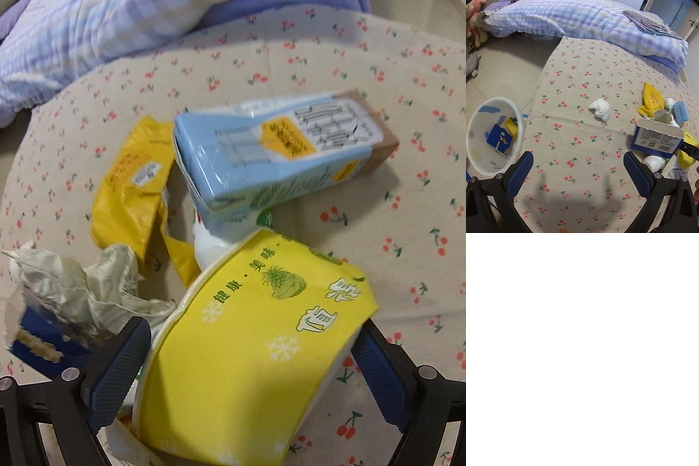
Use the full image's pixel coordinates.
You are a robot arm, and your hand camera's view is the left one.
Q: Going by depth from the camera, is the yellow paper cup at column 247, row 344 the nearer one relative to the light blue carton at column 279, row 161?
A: yes
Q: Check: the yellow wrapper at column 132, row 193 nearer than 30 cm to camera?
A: yes
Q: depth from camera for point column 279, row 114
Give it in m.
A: Measured from the camera, point column 279, row 114 is 0.124 m away.
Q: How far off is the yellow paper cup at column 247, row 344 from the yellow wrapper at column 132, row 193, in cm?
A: The direct distance between the yellow wrapper at column 132, row 193 and the yellow paper cup at column 247, row 344 works out to 12.5 cm.
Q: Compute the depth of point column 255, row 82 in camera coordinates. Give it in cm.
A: The depth of point column 255, row 82 is 20.3 cm.
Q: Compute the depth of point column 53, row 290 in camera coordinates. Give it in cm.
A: The camera sees point column 53, row 290 at a depth of 11.2 cm.
